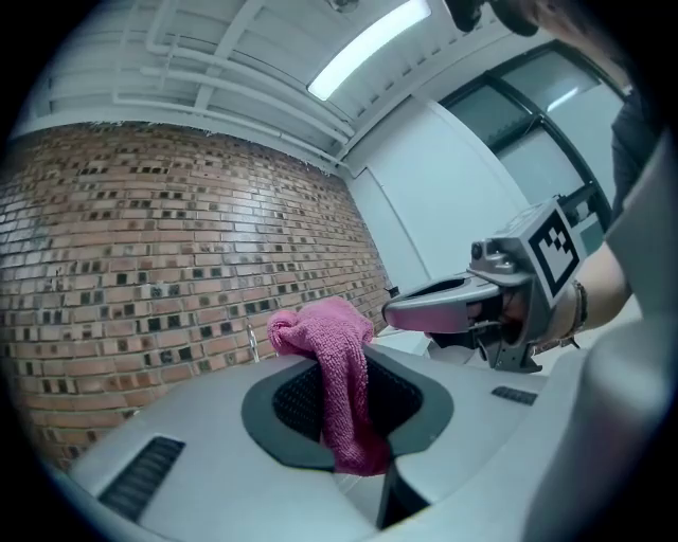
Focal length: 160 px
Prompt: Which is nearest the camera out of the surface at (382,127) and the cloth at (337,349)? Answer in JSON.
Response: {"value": "cloth at (337,349)"}

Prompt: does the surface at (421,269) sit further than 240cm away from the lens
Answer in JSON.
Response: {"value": false}

